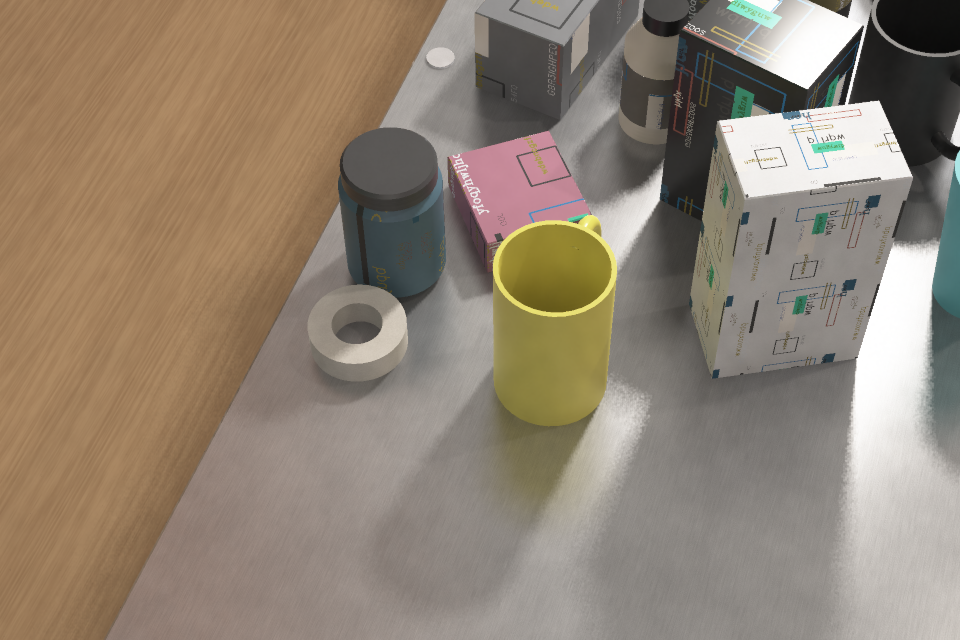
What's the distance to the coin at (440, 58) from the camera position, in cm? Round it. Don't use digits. one hundred fifteen centimetres
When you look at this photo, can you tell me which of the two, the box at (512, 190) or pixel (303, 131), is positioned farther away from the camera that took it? pixel (303, 131)
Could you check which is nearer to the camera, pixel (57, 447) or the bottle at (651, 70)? the bottle at (651, 70)
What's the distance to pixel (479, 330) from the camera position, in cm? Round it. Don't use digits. one hundred one centimetres
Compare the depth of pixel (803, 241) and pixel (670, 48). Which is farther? pixel (670, 48)
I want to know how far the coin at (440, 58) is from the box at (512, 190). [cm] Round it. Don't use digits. sixteen centimetres
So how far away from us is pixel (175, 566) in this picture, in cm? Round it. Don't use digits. ninety-one centimetres
